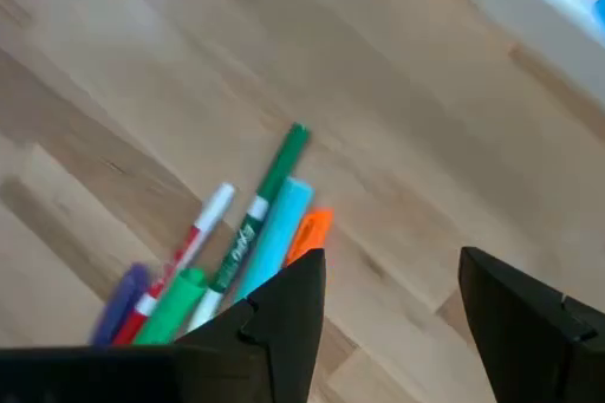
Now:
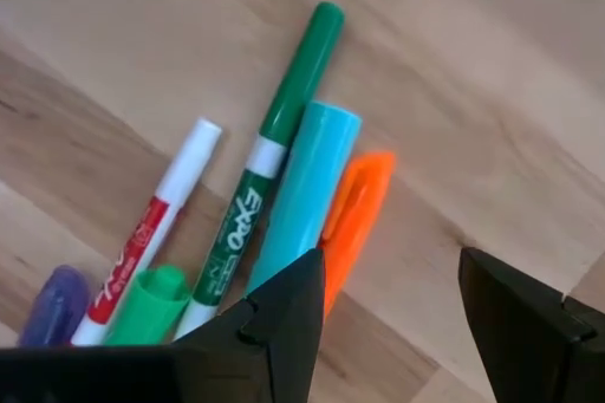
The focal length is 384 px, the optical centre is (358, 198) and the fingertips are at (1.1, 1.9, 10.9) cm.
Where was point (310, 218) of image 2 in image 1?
[279, 245]
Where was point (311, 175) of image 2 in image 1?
[282, 220]
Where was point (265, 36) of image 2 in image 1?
[263, 137]
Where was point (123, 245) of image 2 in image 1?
[172, 252]
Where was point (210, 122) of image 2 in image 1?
[229, 184]
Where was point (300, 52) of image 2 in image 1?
[282, 150]
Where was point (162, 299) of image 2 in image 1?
[192, 285]
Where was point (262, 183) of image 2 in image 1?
[254, 222]
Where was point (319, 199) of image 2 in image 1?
[286, 234]
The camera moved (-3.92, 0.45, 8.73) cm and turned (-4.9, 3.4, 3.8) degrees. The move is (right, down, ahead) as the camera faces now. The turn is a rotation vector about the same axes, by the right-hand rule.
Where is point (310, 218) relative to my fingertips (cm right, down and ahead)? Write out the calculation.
Match in image 1: (279, 245)
Lens distortion: small
Without the rotation = (279, 245) rotated by (4.9, -3.4, -3.8) degrees = (258, 218)
Shift in x = 258 - 310 = -52 px
Pixels from centre = 258 - 358 = -100 px
Depth = (focal length × move right - pixels from centre × move ahead) / shift = (384 × (-3.92) - (-100) × 8.73) / (-52) = (-1505.28 - (-873)) / (-52) = -632.28 / (-52) = 12.2 cm
Right of the camera = (x - centre x) × depth / focal length = (310 - 358) × 12.2 / 384 = -1.5 cm
Down from the camera = (y - centre y) × depth / focal length = (218 - 198) × 12.2 / 384 = 0.6 cm
From the fingertips = (right, down, depth) - fingertips = (-1.5, 0.6, 12.2) - (1.1, 1.9, 10.9) = (-2.6, -1.3, 1.3) cm
Between the fingers? no
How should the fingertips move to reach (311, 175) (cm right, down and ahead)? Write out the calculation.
Match in image 1: (282, 220)
Lens distortion: small
Without the rotation = (282, 220) rotated by (4.9, -3.4, -3.8) degrees = (259, 193)
Shift in x = 259 - 311 = -52 px
Pixels from centre = 259 - 358 = -99 px
Depth = (focal length × move right - pixels from centre × move ahead) / shift = (384 × (-3.92) - (-99) × 8.73) / (-52) = (-1505.28 - (-864.27)) / (-52) = -641.01 / (-52) = 12.3 cm
Right of the camera = (x - centre x) × depth / focal length = (311 - 358) × 12.3 / 384 = -1.5 cm
Down from the camera = (y - centre y) × depth / focal length = (175 - 198) × 12.3 / 384 = -0.7 cm
From the fingertips = (right, down, depth) - fingertips = (-1.5, -0.7, 12.3) - (1.1, 1.9, 10.9) = (-2.6, -2.6, 1.4) cm
Between the fingers? no
